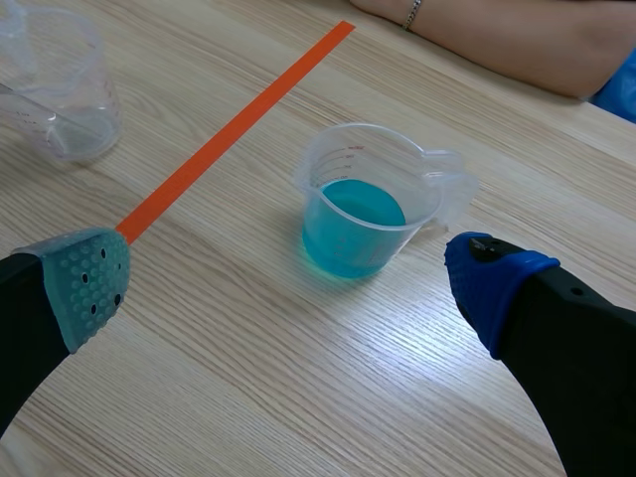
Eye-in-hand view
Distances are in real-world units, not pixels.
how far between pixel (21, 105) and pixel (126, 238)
4.5 inches
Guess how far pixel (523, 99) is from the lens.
Pixel (523, 99) sits about 17.8 inches away.
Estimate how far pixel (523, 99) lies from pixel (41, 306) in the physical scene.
About 19.9 inches, straight-line.
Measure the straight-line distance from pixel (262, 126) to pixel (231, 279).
Best guess: 6.4 inches.
